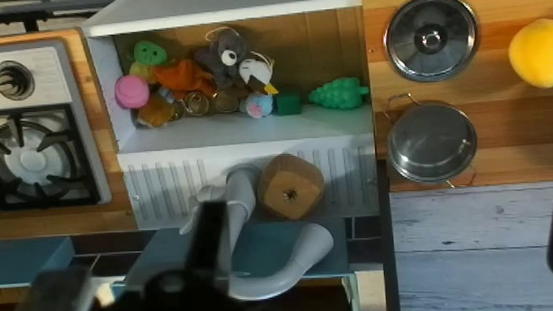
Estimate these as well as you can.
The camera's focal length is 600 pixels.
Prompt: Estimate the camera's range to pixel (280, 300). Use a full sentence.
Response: From where the picture was taken, pixel (280, 300) is about 69.7 cm away.

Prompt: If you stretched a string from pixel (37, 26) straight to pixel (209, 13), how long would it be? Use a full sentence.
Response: distance from pixel (37, 26) to pixel (209, 13) is roughly 22.5 cm

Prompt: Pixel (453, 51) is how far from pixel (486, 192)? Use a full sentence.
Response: The distance separating pixel (486, 192) and pixel (453, 51) is roughly 19.2 cm.

